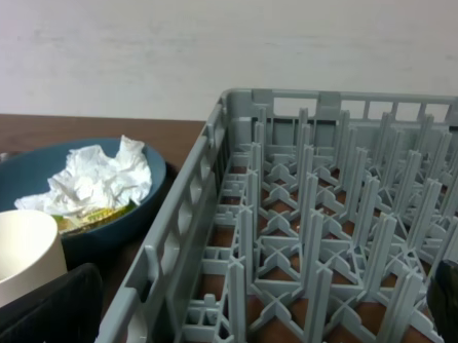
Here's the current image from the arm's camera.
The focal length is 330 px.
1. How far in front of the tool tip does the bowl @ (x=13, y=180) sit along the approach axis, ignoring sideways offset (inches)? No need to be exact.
Around 11 in.
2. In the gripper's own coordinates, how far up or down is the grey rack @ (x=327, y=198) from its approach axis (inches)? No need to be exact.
Down: 5 in.
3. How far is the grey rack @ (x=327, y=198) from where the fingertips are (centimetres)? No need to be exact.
Around 31 cm.
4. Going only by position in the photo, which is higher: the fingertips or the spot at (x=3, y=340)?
The fingertips.
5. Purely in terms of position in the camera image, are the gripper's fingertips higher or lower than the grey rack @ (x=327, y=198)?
Lower.
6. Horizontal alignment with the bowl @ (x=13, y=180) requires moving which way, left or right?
Left.
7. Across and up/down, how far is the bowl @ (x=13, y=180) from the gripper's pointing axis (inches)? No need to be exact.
Left: 11 in and down: 4 in.
